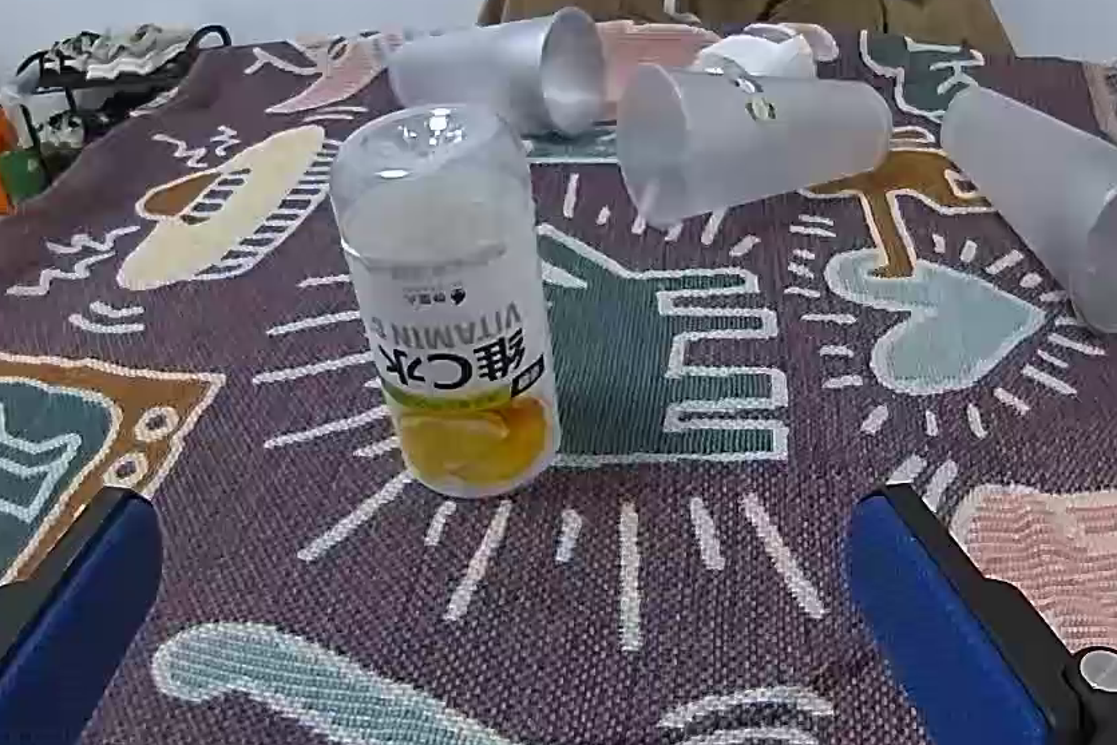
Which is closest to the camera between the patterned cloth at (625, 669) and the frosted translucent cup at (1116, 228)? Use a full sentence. Between the patterned cloth at (625, 669) and the frosted translucent cup at (1116, 228), the one that comes first in depth is the patterned cloth.
